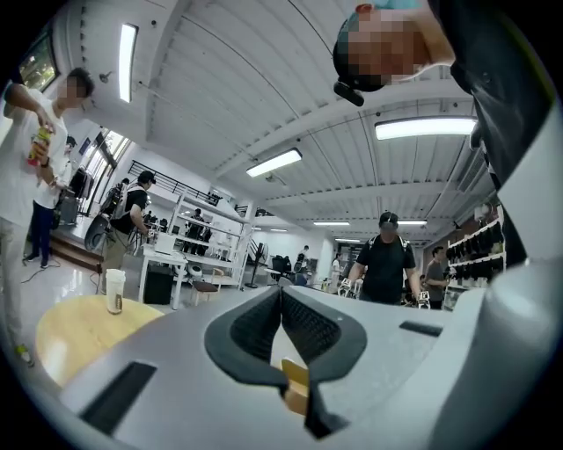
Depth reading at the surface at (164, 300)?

approximately 1.42 m

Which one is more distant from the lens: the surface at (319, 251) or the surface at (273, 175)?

the surface at (319, 251)

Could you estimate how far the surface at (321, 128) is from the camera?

approximately 1.60 m

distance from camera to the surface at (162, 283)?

approximately 1.44 m

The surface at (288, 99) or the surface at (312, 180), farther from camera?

the surface at (312, 180)

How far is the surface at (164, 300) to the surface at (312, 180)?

approximately 3.58 m

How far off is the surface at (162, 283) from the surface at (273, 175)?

approximately 2.67 m

